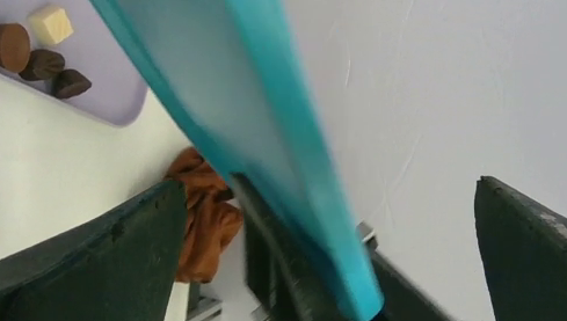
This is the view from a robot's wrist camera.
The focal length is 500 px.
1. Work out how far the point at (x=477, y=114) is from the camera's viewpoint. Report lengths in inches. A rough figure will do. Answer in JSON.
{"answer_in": 25}
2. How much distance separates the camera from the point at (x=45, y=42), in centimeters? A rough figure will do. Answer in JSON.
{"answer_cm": 42}
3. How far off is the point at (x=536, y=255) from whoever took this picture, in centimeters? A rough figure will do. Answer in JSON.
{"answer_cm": 10}
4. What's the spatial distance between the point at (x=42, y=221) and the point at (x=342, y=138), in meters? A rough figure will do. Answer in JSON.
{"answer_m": 0.39}
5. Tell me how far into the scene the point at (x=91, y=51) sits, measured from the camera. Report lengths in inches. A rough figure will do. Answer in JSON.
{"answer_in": 19}
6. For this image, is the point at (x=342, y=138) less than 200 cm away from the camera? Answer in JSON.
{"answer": true}
